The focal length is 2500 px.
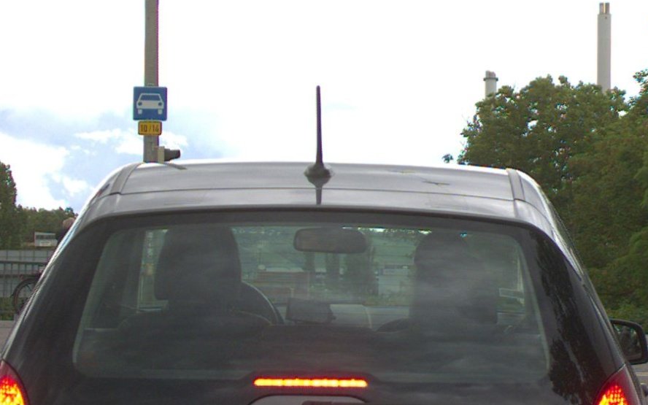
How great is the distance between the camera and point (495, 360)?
5970 mm

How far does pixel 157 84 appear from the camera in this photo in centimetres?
4415

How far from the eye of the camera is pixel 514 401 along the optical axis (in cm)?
552

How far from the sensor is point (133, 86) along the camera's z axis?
44.2 metres

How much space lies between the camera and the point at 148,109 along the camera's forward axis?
44004 mm

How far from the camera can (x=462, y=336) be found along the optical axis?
558cm

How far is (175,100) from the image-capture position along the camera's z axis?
44.1 meters

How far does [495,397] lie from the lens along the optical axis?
5971 millimetres

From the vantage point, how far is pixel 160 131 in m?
43.8
